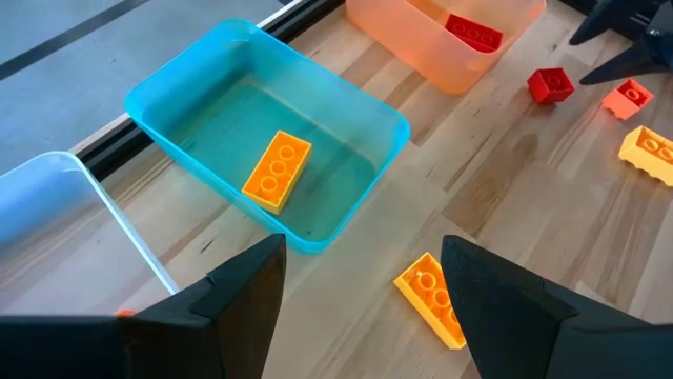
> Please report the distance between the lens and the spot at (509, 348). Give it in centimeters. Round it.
roughly 7 centimeters
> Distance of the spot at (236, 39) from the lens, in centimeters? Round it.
roughly 30 centimeters
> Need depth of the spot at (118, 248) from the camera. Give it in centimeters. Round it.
roughly 26 centimeters
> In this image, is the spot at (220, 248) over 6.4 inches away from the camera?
yes
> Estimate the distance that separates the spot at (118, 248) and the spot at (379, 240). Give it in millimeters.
roughly 207 millimeters
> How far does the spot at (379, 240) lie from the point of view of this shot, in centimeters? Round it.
roughly 29 centimeters
